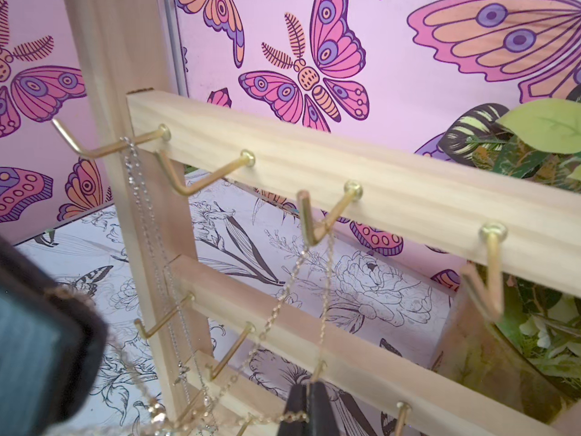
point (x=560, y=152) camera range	6.0 in
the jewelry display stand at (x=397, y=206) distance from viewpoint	3.6 in
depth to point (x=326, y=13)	16.0 in
